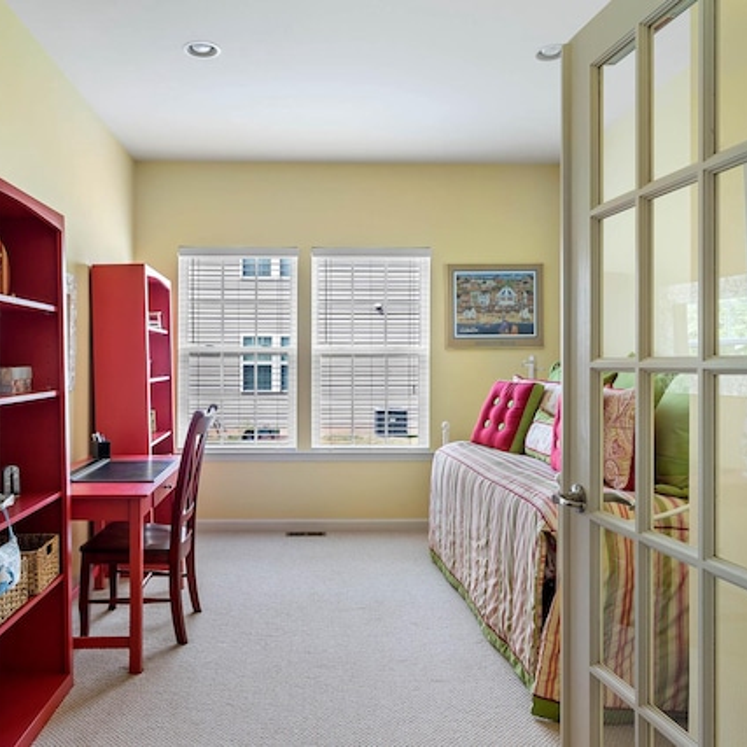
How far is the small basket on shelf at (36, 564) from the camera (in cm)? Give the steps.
Opposite edges: (33, 533), (36, 595)
Physical span ~ 22.5 cm
Apparent span = sqrt((36 - 33)**2 + (595 - 533)**2) = 62 px
Focal length ~ 620 px
Distance = focal length * physical span / apparent span = 620 * 22.5 / 62 = 225.0 cm
